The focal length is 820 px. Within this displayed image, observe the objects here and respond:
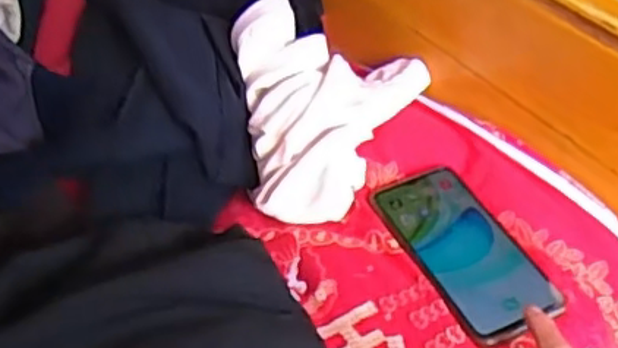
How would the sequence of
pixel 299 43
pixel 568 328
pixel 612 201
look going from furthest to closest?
pixel 299 43 > pixel 612 201 > pixel 568 328

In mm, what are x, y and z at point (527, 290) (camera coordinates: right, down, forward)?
(152, 81, 564)

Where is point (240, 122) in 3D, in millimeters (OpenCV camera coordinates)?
(-54, -42, 665)

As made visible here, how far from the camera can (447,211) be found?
2.040 feet

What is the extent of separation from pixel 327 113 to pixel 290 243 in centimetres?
11.3

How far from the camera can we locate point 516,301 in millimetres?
558

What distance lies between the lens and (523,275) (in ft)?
1.884

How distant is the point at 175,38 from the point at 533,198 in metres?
0.319

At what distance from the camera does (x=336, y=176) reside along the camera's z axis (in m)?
0.633

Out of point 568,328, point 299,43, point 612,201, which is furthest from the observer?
point 299,43

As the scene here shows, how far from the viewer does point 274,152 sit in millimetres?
648

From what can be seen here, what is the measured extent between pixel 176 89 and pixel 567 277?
331 mm

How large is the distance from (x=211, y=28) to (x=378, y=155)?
0.181 meters

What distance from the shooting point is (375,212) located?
631 millimetres

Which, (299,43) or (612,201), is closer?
(612,201)

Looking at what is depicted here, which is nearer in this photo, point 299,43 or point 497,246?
point 497,246

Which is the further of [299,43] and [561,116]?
[299,43]

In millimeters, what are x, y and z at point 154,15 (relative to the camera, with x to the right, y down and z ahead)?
(-129, -133, 701)

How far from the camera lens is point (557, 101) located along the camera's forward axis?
2.013 feet

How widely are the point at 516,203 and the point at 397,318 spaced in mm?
139

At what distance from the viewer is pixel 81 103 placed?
66.4 cm

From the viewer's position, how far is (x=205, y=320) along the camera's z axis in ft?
1.577

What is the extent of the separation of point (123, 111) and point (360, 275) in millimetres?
219
